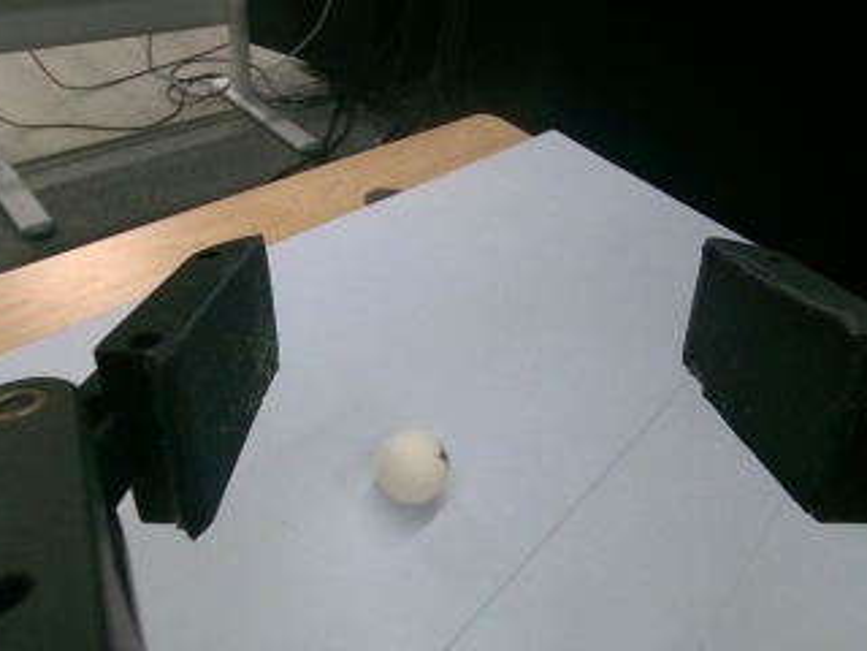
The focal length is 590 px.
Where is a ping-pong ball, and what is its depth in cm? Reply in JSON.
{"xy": [413, 457], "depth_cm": 30.9}
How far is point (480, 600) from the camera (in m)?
0.297
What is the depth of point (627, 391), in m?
0.424
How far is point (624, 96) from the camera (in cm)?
135.6
